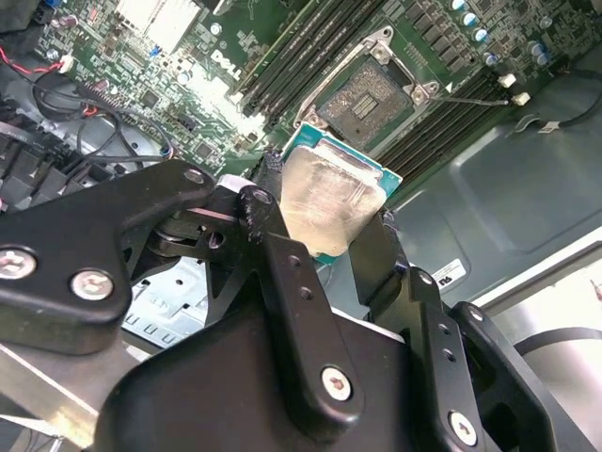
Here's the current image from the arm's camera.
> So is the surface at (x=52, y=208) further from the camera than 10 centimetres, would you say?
no
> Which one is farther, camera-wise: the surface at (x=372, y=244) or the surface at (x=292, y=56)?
the surface at (x=292, y=56)
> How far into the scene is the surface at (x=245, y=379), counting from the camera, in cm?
6.3 centimetres
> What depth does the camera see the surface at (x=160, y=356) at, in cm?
6.1 centimetres
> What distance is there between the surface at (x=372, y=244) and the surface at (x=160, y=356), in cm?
9.8 centimetres
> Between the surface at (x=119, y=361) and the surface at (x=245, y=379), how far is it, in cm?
2.1 centimetres
